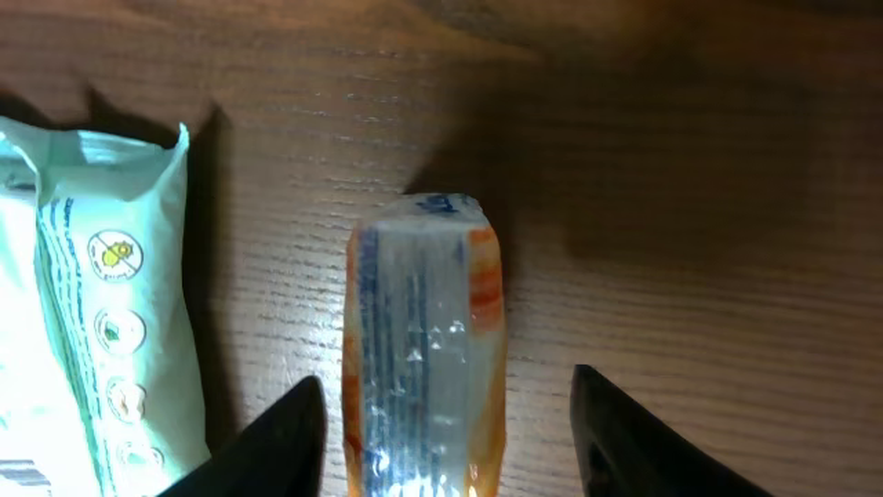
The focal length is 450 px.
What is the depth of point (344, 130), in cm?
12.4
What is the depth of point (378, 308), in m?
0.08
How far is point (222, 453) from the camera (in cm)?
6.2
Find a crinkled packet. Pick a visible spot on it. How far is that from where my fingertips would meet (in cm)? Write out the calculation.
Where the fingertips would meet: at (436, 410), depth ≈ 9.5 cm
Crinkled packet: at (424, 322), depth ≈ 7.8 cm
Ahead = object depth - fingertip depth = 7.8 - 9.5 = -1.7 cm
Right of the fingertips ≈ -0.2 cm
Down from the fingertips ≈ -2.2 cm
Total distance = √(ahead² + right² + down²) = √((-1.7)² + (-0.2)² + (-2.2)²) = 2.8 cm
